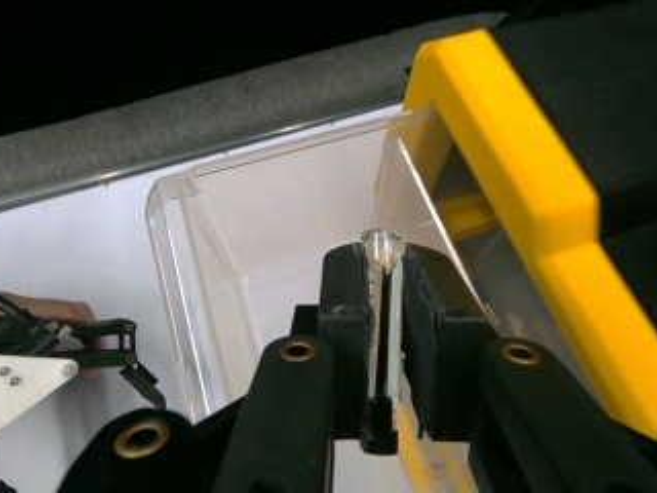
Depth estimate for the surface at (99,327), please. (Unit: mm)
Approx. 313 millimetres
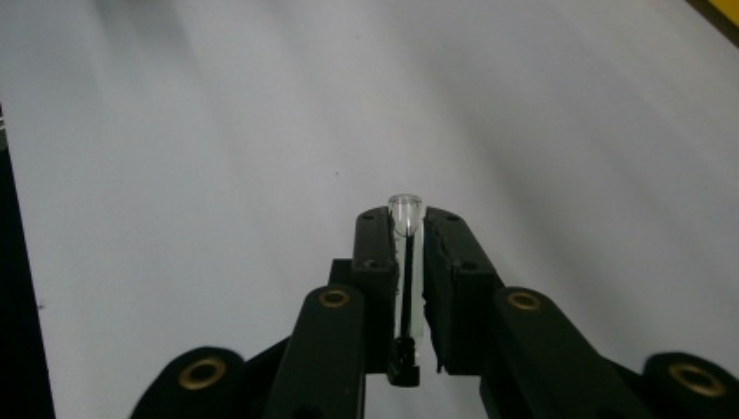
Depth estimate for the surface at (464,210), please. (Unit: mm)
Approx. 153 millimetres
